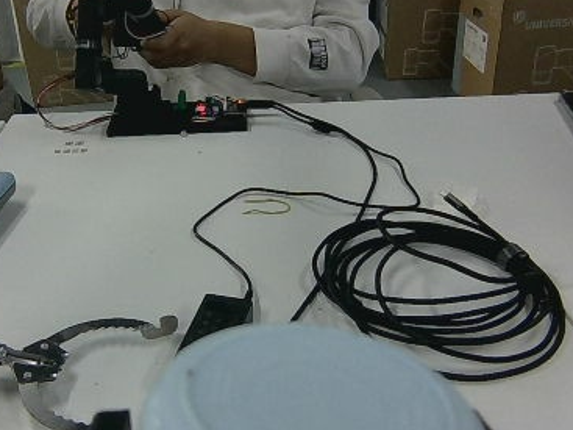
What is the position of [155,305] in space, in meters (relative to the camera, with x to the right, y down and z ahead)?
(-0.125, 0.086, 0.685)

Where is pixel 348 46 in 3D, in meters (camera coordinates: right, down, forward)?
(0.111, -0.302, 1.290)

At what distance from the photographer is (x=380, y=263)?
70.2 centimetres

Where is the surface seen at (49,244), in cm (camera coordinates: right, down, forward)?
(-25.7, 3.2, 77.2)

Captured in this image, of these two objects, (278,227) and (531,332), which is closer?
(531,332)

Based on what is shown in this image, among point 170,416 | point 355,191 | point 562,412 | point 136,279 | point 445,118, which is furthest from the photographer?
point 445,118

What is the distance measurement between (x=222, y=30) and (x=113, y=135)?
11.97 inches

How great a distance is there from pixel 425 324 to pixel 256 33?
710mm

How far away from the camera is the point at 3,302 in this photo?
0.69m

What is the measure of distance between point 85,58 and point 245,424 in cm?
94.2

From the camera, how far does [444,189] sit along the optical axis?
853mm

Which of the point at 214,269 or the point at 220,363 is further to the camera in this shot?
the point at 214,269

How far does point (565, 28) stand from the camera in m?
2.46

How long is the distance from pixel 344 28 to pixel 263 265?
27.16 inches

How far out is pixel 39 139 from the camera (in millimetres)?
983

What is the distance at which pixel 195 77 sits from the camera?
1213 mm

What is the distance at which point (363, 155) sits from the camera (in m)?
0.93

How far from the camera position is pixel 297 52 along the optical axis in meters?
1.23

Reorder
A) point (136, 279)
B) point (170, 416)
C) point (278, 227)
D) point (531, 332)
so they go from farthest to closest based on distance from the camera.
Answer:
point (278, 227) → point (136, 279) → point (531, 332) → point (170, 416)

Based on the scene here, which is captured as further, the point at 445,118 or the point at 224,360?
the point at 445,118

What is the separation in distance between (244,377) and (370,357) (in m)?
0.03

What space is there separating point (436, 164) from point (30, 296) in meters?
0.50

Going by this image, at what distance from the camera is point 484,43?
255.4 centimetres
